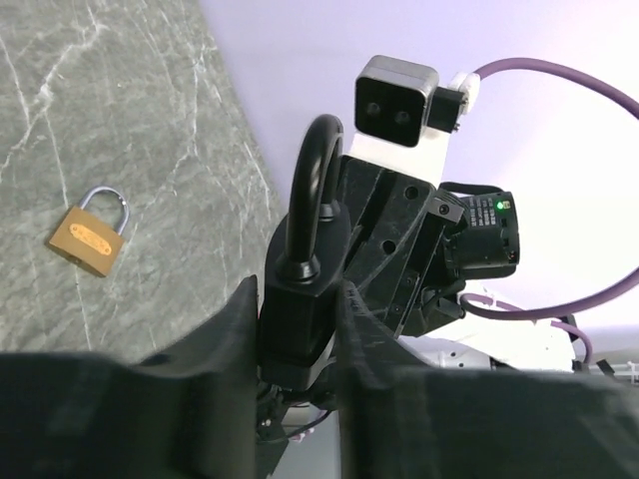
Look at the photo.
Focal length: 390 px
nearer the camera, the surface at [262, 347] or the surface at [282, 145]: the surface at [262, 347]
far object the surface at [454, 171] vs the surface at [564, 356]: the surface at [454, 171]
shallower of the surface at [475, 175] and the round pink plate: not in the image
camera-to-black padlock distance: 116 mm
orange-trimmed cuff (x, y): orange-trimmed cuff not found
